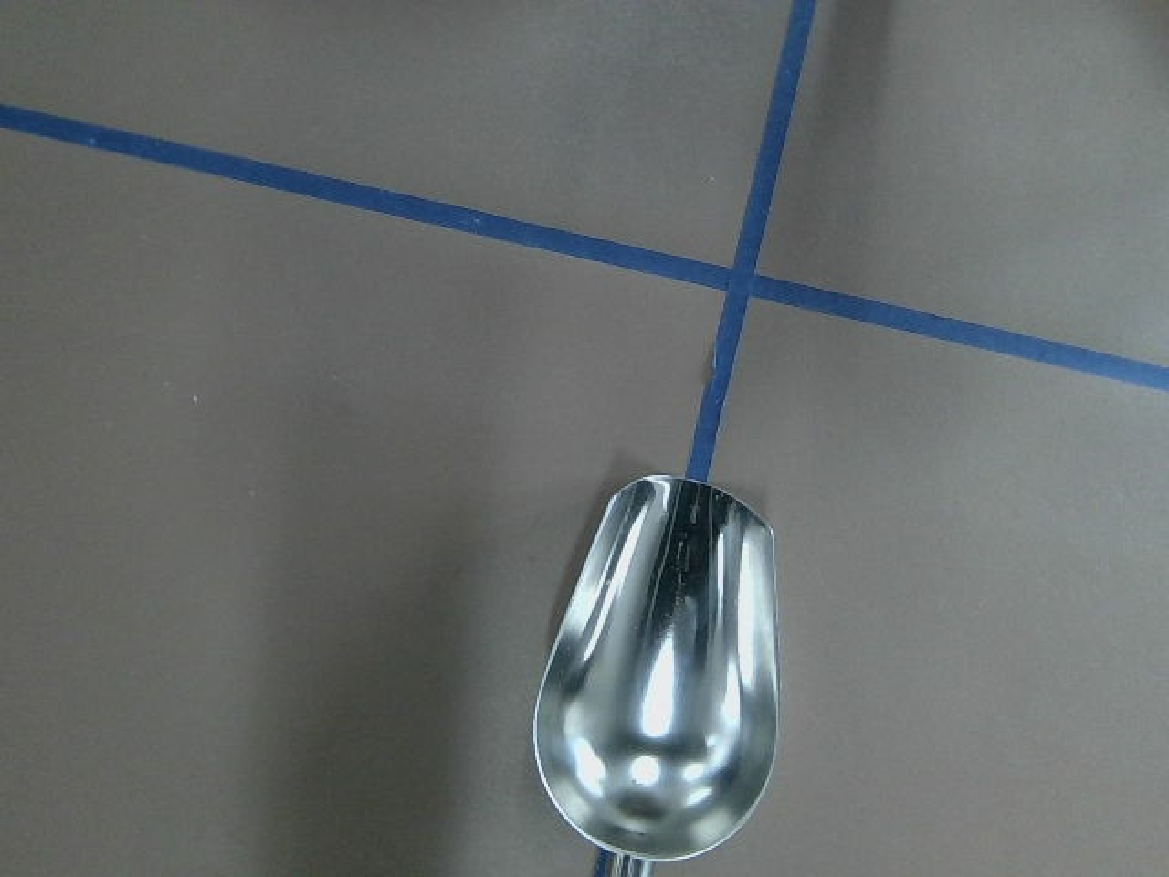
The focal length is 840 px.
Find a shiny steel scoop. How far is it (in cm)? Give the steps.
Location: (660, 693)
Endpoints: (545, 675), (777, 675)
Size in the image = 777 − 545 = 232 px
Actual size ≈ 9.7 cm
Distance = focal length × actual size / size in the image = 840 × 9.7 / 232 = 35.1 cm
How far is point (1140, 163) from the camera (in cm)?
37.6
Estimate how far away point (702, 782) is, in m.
0.342
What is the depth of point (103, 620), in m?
0.365
